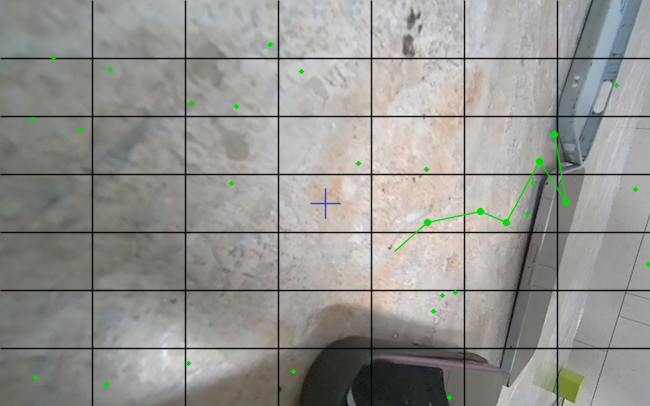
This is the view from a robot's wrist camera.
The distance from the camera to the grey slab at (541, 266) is 0.238 metres.
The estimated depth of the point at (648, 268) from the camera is 0.552 metres.
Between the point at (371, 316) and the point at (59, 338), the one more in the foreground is the point at (59, 338).
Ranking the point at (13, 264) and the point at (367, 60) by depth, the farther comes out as the point at (367, 60).
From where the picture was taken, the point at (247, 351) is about 0.082 metres away.
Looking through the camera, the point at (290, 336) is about 0.092 metres away.
